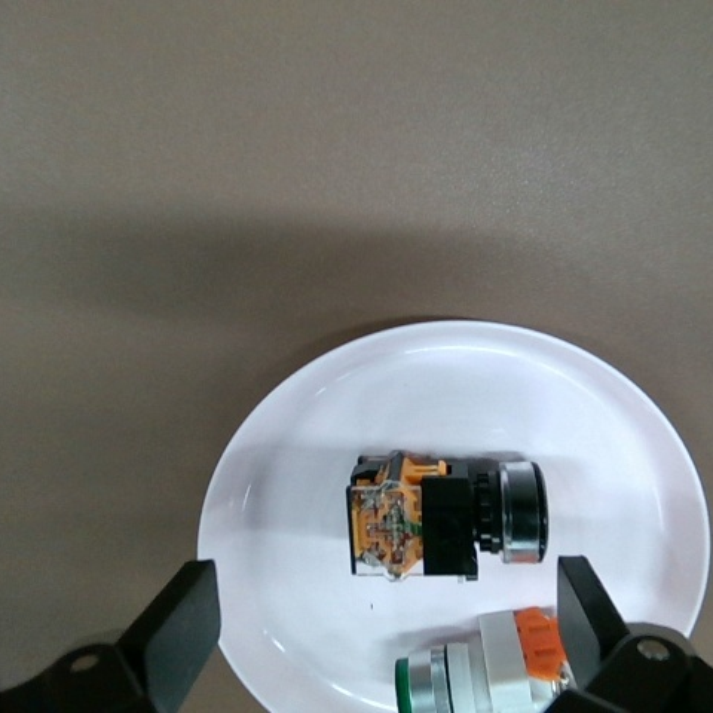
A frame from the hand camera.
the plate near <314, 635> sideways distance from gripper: Left by 3 centimeters
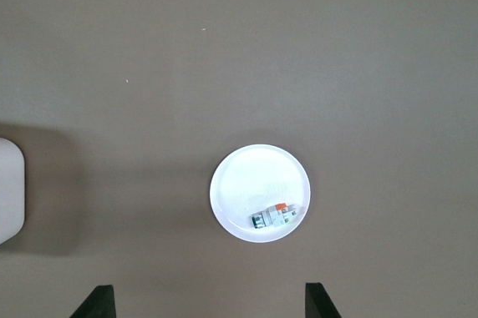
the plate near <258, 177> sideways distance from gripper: Right by 7 centimeters
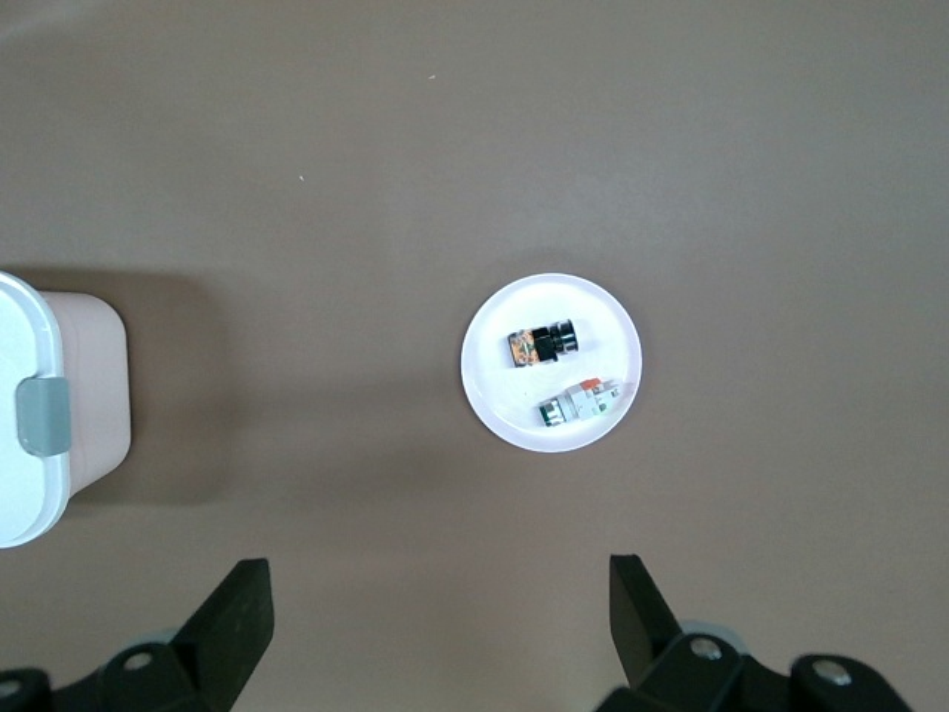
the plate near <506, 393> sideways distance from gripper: Right by 5 centimeters
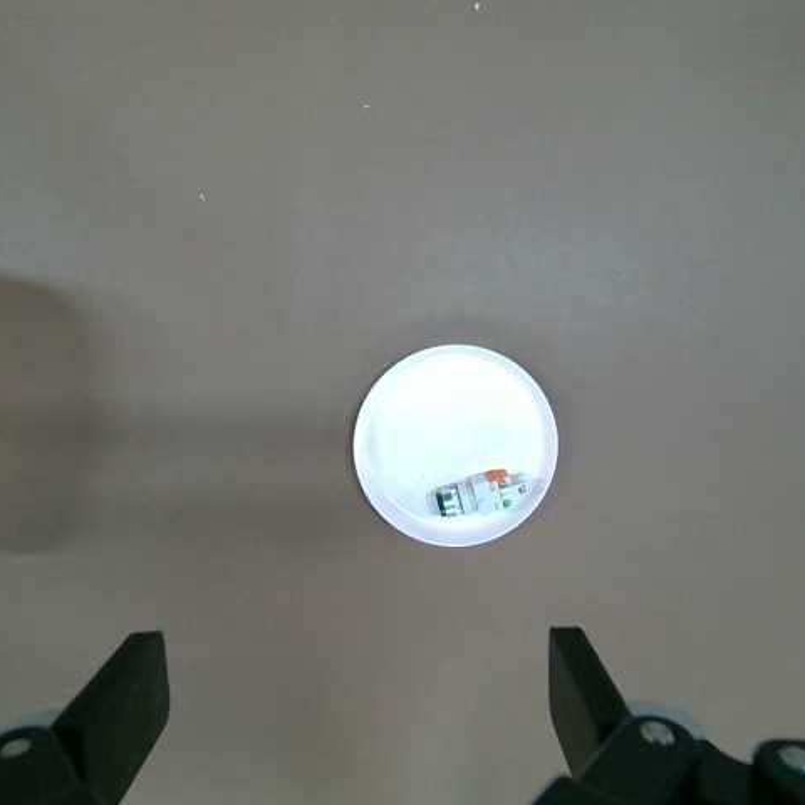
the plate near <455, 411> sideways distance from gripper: Right by 6 centimeters
